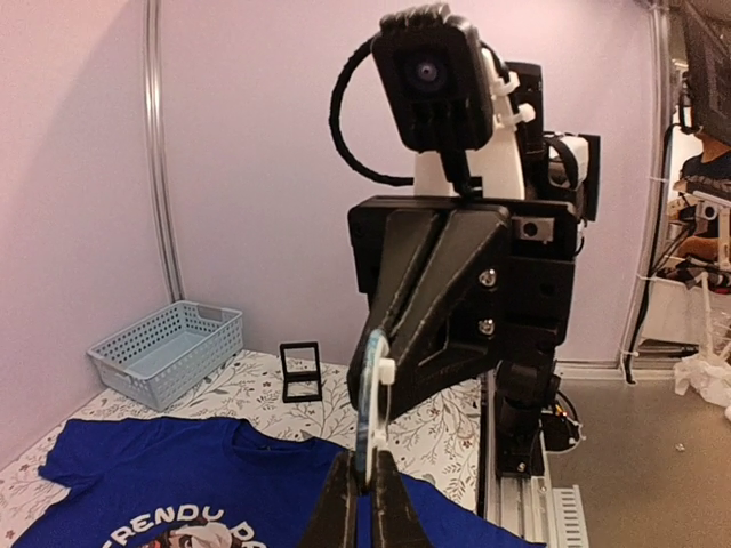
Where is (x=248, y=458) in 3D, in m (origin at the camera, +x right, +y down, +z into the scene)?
(-0.165, 0.275, 0.504)

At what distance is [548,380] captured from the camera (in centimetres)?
45.9

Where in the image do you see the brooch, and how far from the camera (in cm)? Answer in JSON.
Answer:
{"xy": [368, 411], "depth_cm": 9.0}

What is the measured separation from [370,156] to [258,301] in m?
0.41

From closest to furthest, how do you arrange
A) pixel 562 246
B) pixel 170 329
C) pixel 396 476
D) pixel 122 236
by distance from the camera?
pixel 396 476 → pixel 562 246 → pixel 122 236 → pixel 170 329

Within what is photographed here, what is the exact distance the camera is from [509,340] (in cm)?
15.5

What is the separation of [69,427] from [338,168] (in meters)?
0.70

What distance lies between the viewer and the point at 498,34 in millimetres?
553

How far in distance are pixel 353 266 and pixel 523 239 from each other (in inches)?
24.28

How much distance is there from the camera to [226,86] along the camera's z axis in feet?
2.34

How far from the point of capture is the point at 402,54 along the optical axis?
116mm

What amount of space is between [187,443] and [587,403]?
670 mm

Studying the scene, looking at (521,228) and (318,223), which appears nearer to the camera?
(521,228)

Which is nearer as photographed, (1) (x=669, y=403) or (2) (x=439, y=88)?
(2) (x=439, y=88)

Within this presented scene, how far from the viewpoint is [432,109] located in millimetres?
128

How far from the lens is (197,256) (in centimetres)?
86.2

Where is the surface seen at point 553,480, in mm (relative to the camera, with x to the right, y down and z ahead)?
(262, 289, 436)

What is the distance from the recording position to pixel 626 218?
58.7cm
